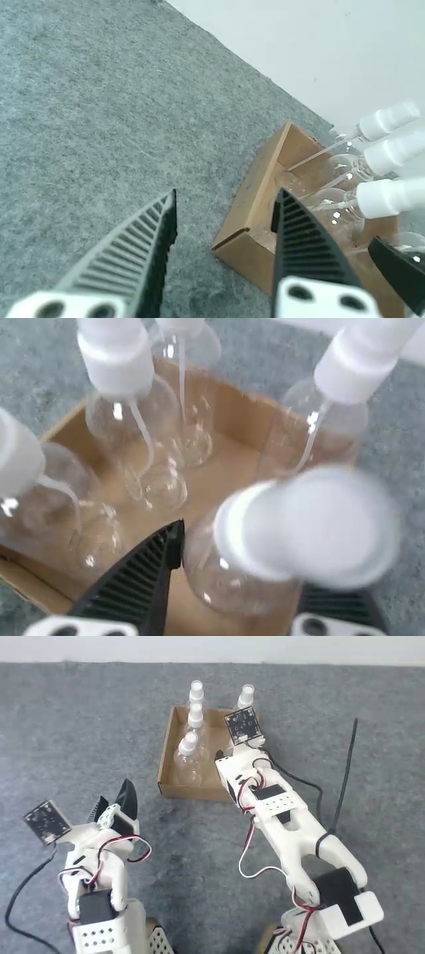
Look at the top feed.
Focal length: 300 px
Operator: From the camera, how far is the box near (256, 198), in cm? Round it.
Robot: about 22 centimeters
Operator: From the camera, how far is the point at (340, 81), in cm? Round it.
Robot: about 44 centimeters
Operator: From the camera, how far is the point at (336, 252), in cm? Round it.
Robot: about 9 centimeters
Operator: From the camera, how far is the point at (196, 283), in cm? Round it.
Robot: about 21 centimeters
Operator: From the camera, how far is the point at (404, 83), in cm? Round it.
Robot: about 41 centimeters
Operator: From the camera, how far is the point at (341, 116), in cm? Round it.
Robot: about 47 centimeters
